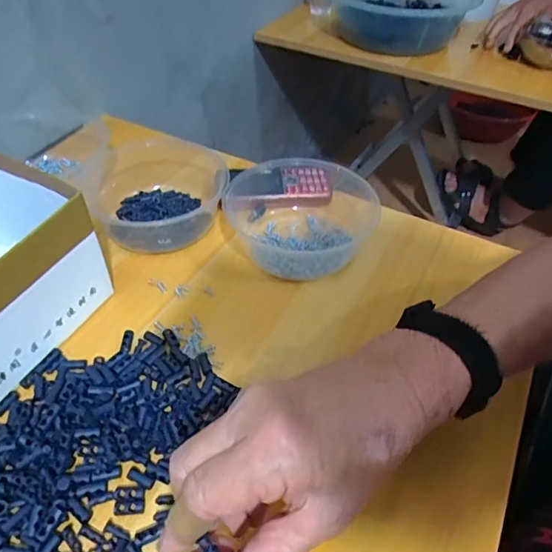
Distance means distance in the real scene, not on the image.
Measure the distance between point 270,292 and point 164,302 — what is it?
9.6cm

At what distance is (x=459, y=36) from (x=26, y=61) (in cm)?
72.1

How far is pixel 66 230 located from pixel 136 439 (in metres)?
0.165

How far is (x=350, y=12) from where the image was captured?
823 millimetres

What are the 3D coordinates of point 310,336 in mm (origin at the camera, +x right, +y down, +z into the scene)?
(30, 52, 414)

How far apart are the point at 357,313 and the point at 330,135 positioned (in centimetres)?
137.2

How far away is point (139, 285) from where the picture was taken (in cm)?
44.9

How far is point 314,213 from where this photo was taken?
51.4 cm

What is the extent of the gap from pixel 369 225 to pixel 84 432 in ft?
1.079

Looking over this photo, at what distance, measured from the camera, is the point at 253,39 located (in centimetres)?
94.8

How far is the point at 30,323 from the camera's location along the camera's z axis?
0.361 metres

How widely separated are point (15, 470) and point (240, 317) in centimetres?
19.4

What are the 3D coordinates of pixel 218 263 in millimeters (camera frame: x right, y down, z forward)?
(-57, -13, 476)

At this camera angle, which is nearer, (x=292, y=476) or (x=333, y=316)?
(x=292, y=476)

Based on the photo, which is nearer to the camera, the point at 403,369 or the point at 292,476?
the point at 292,476

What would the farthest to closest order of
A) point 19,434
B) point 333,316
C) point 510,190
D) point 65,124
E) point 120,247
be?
point 510,190
point 65,124
point 120,247
point 333,316
point 19,434

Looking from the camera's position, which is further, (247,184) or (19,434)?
(247,184)

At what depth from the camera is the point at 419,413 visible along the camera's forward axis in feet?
0.804

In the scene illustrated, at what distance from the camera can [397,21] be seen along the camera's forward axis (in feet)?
2.623

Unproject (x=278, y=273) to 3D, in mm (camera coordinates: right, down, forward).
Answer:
(3, -3, 456)

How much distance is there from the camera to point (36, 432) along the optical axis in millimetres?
329

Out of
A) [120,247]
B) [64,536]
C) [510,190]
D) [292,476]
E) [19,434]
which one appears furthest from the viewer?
[510,190]

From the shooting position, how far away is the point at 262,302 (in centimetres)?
43.2
